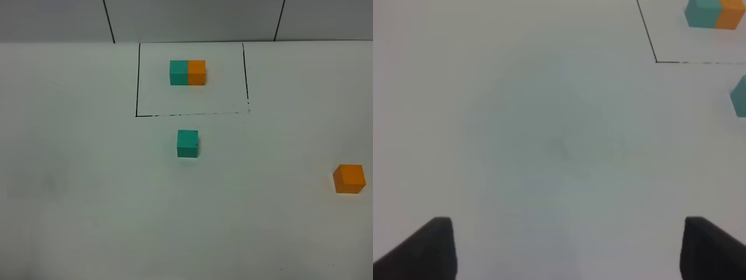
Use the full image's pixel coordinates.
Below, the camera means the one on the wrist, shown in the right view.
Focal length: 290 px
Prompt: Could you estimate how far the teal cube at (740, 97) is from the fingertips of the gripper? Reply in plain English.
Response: It measures 403 mm.

